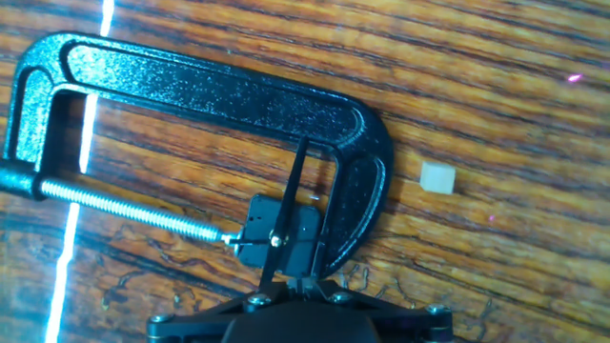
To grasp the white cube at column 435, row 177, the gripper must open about 1 inch.
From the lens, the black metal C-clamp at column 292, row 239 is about 12 inches away.
